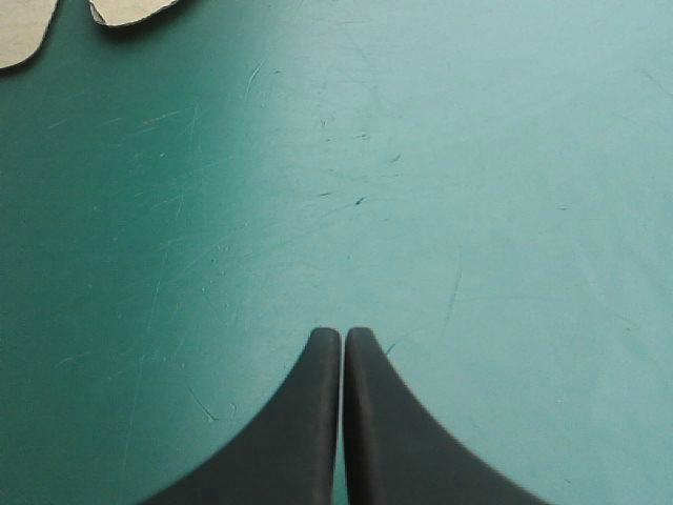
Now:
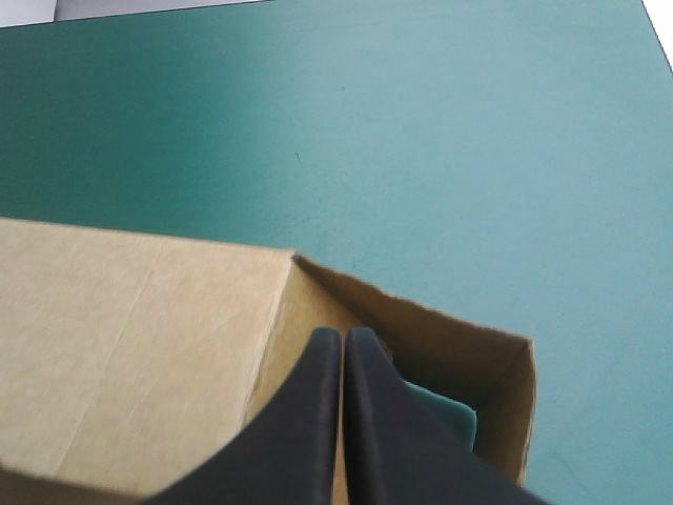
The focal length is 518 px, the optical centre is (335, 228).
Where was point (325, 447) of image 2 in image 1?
on the gripper
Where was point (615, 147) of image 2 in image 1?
out of view
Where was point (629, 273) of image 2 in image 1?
out of view
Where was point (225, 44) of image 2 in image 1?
out of view
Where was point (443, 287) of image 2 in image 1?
out of view
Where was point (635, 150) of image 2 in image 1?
out of view
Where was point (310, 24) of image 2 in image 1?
out of view
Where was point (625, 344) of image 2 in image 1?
out of view
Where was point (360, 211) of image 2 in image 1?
out of view
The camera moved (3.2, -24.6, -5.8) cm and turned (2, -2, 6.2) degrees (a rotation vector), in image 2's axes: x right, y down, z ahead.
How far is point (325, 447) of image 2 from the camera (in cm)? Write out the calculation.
Match in image 1: it moves with the camera, so can't triangulate
Depth ≈ 7.3 cm
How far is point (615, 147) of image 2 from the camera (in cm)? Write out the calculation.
Match in image 1: out of view, so can't triangulate
Depth ≈ 45.4 cm
